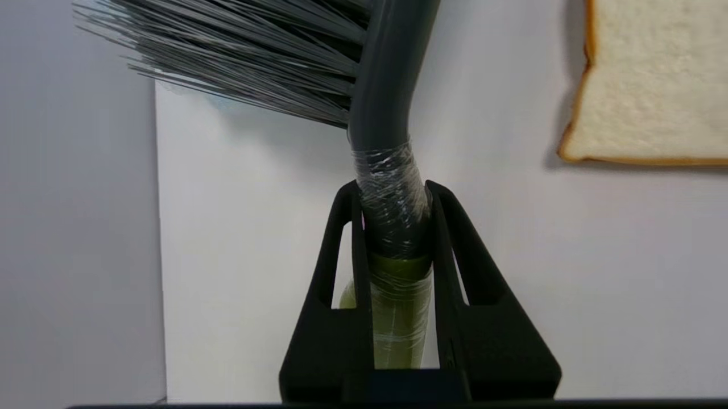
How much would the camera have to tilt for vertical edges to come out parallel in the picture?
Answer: about 59°
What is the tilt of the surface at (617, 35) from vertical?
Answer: about 85°
